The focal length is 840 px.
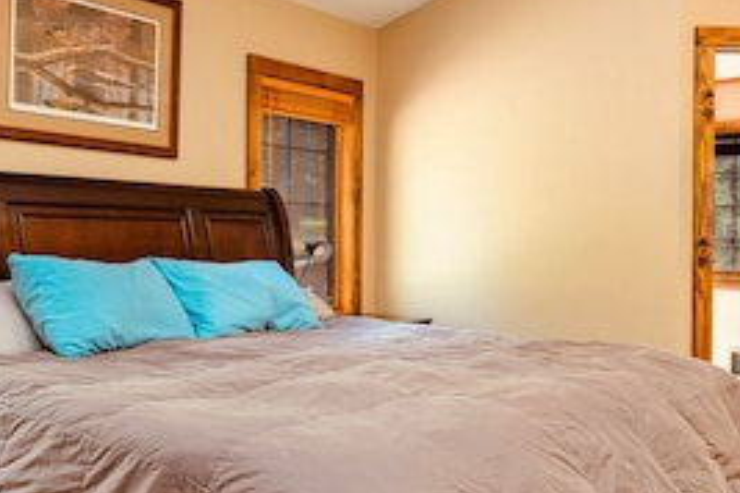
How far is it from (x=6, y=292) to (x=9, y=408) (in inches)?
39.9

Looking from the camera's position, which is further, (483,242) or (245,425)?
(483,242)

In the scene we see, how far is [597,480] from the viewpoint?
1521mm

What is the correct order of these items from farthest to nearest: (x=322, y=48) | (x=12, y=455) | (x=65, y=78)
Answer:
(x=322, y=48) > (x=65, y=78) > (x=12, y=455)

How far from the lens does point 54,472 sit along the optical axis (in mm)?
1453

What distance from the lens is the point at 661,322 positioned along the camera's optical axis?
12.5 ft

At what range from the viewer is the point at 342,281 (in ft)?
15.5

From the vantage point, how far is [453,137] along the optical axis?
457 centimetres

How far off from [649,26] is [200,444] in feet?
10.8

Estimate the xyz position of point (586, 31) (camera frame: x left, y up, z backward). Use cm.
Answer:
(-99, 98, -413)

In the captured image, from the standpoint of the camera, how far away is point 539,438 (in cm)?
148

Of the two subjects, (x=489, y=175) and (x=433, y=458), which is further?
(x=489, y=175)

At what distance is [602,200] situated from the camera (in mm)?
4028

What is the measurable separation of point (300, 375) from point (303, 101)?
2705 mm

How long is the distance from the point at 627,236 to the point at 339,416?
9.08 ft

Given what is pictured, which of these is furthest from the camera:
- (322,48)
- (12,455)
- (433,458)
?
(322,48)

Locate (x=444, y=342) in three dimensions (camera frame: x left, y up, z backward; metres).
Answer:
(-0.23, -0.31, -2.65)

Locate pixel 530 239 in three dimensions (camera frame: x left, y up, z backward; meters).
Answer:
(-0.78, 0.02, -4.26)

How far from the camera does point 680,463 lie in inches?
70.7

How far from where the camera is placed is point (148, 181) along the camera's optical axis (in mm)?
3555

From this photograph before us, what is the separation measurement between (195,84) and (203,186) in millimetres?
471

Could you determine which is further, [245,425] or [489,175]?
[489,175]

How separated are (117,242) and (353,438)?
7.17 ft
